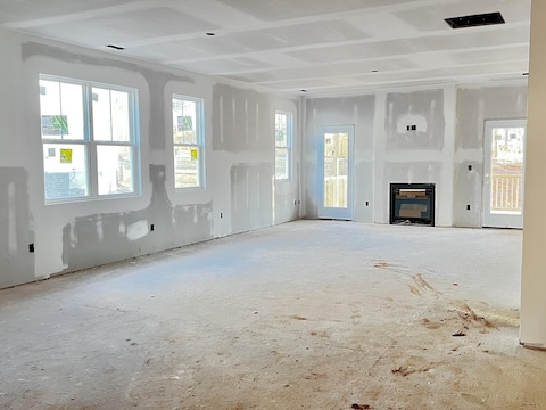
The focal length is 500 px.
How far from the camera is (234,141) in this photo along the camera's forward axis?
8.56 meters

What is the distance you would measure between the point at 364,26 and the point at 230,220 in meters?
4.45

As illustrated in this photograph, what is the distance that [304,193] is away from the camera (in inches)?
429

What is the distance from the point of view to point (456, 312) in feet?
13.5

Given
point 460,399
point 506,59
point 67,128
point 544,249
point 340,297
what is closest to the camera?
point 460,399

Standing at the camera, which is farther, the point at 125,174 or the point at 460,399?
the point at 125,174

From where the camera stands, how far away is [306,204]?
10916mm

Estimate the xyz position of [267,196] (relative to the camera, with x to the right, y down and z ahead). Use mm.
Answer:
(-99, -166, 9626)

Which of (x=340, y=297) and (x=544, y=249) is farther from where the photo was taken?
(x=340, y=297)

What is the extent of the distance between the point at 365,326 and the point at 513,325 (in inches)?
44.8

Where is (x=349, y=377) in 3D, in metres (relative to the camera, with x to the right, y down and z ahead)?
(0.45, 1.02, 2.93)

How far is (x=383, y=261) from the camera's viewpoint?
6.21 metres

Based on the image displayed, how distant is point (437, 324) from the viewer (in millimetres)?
3854

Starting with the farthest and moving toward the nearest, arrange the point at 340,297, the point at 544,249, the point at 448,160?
the point at 448,160, the point at 340,297, the point at 544,249

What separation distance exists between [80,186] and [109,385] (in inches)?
141

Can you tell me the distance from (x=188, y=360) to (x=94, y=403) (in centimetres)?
68

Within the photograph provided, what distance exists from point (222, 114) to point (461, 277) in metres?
4.65

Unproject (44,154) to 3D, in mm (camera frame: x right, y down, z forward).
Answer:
(-2518, -559, 5504)

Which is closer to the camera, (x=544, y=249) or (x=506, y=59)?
(x=544, y=249)

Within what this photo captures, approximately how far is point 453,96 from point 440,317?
249 inches

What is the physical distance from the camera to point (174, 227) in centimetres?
732

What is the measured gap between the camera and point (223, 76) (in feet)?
26.3

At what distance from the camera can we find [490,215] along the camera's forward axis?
9.20m
